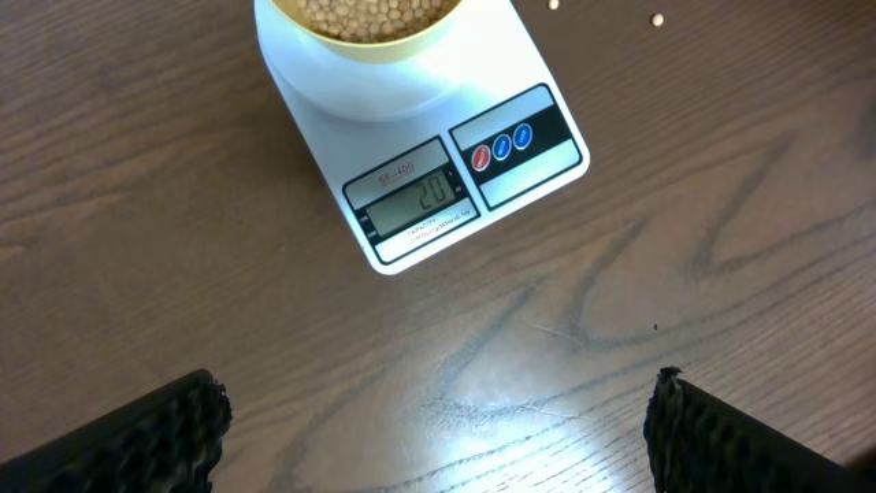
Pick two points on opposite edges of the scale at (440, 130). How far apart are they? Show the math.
Real span ~ 15.0 cm
Edge pixels: (308, 146), (527, 33)
Span in pixels = sqrt((527 - 308)**2 + (146 - 33)**2) = 246 px
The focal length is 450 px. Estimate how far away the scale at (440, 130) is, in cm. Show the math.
Distance = focal length * real span / span in pixels = 450 * 15.0 / 246 = 27.4 cm
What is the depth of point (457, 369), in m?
0.282
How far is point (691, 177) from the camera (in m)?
0.289
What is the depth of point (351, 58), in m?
0.239
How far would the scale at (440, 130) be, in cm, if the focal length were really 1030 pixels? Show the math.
Distance = focal length * real span / span in pixels = 1030 * 15.0 / 246 = 62.8 cm
